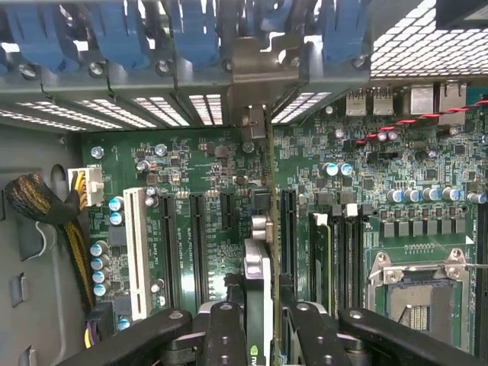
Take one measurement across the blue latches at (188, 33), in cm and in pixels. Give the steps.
Physical size ≈ 1.2 cm
Endpoints: (173, 36), (215, 30)
Size in pixels = √((215 - 173)² + (36 - 30)²) = 42 px
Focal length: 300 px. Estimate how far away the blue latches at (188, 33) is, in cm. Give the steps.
Distance = focal length · physical size / size in pixels = 300 · 1.2 / 42 = 8.6 cm
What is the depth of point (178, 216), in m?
0.205
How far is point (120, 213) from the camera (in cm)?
19.7
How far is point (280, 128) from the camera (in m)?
0.205
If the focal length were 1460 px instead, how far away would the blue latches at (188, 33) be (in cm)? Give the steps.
Distance = focal length · physical size / size in pixels = 1460 · 1.2 / 42 = 41.7 cm
